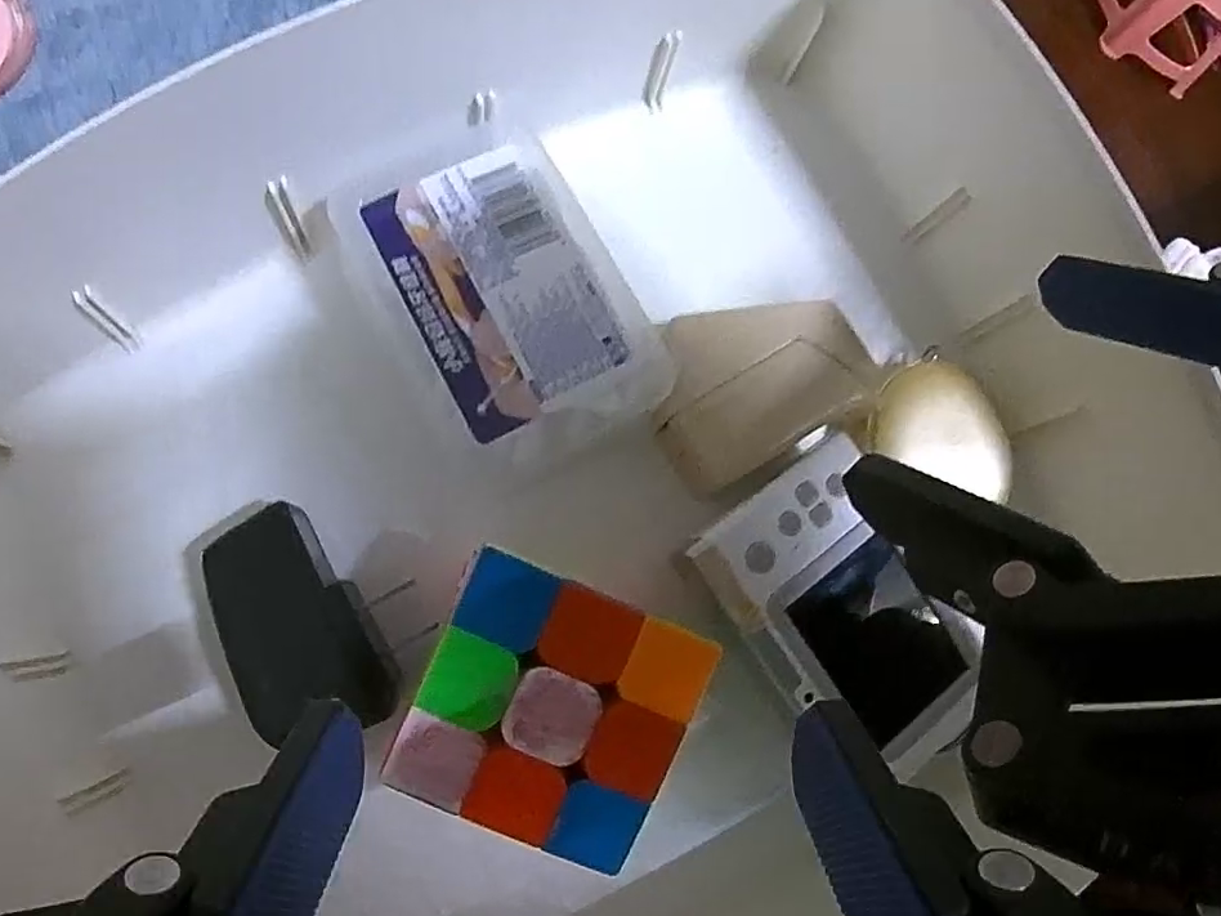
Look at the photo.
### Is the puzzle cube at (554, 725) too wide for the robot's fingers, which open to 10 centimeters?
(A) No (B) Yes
(A)

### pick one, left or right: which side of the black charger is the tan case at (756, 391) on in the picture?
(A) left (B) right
(B)

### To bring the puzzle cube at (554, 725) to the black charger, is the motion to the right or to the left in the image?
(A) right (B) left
(B)

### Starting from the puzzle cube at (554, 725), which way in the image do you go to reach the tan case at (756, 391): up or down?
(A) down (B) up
(B)

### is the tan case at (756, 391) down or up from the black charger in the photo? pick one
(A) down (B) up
(B)

